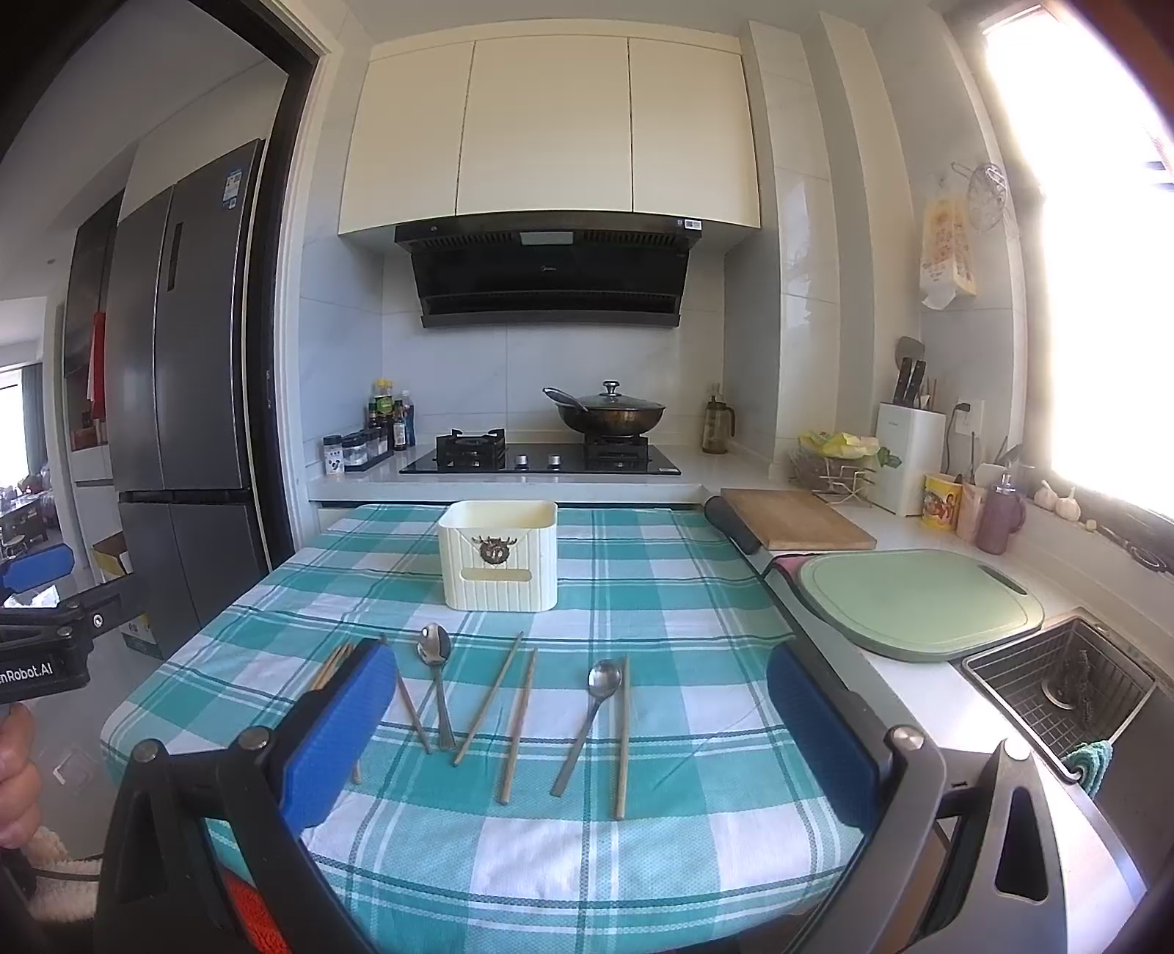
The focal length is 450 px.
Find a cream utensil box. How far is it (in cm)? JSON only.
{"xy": [499, 548], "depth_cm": 58.5}
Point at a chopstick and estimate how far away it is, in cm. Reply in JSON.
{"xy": [491, 693], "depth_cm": 44.3}
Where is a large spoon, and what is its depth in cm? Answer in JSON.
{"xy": [605, 677], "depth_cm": 45.6}
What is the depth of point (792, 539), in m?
0.666
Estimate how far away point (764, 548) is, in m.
0.680
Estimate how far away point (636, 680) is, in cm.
47.4
